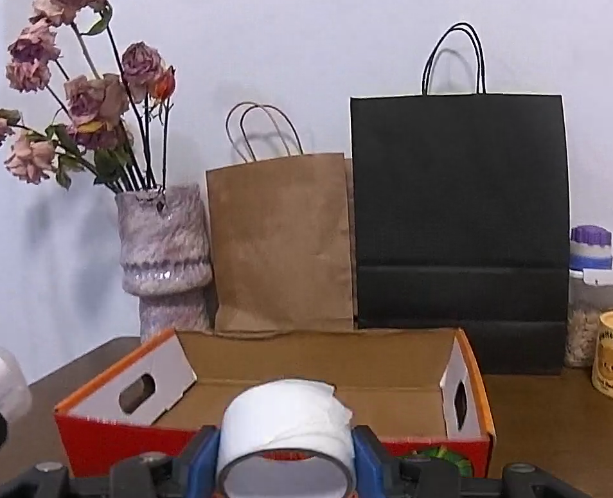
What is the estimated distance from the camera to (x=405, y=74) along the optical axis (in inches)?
24.12

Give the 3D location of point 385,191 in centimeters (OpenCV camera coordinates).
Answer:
(8.9, -6.6, 53.7)

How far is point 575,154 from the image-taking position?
566 millimetres

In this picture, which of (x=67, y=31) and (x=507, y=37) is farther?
(x=67, y=31)

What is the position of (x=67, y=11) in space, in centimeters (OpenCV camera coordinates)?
(-30.9, -33.2, 52.8)

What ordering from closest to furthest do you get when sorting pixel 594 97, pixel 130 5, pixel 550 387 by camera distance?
1. pixel 550 387
2. pixel 594 97
3. pixel 130 5

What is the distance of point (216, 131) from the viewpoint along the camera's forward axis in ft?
2.282

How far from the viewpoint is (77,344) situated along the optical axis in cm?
83.5

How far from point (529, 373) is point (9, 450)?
1.900 ft

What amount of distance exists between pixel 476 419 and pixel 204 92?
23.43 inches

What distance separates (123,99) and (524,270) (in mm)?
509

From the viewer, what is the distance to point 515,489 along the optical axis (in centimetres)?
7.5

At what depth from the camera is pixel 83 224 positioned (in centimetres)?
79.0

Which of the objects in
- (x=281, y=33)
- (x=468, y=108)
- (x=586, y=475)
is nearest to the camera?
(x=586, y=475)

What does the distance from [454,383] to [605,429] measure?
15.9cm

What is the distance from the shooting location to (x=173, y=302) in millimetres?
638

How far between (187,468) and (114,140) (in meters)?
0.540

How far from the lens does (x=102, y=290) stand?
797 millimetres

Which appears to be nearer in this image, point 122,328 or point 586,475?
point 586,475

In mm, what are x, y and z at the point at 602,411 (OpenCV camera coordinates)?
(300, 150, 393)

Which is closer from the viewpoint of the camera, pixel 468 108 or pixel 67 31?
pixel 468 108

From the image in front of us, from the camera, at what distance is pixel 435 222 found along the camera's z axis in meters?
0.524

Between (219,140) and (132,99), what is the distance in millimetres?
175
